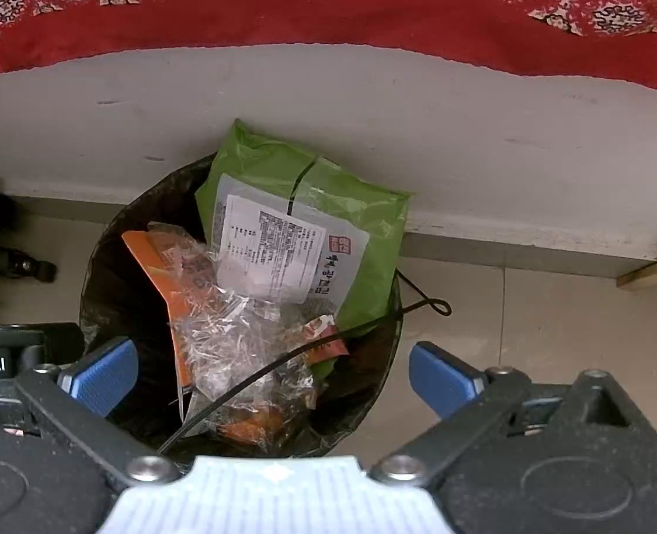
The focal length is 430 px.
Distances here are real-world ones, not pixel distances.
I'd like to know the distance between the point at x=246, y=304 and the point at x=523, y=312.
15.7 in

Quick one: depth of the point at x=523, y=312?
22.4 in

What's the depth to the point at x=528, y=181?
15.1 in

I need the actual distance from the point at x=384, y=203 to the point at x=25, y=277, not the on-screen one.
24.3 in

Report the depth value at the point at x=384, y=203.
13.1 in

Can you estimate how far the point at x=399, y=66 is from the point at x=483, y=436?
10.3 in

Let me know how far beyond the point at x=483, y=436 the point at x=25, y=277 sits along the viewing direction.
21.1 in

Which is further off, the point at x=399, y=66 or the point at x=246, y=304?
the point at x=246, y=304

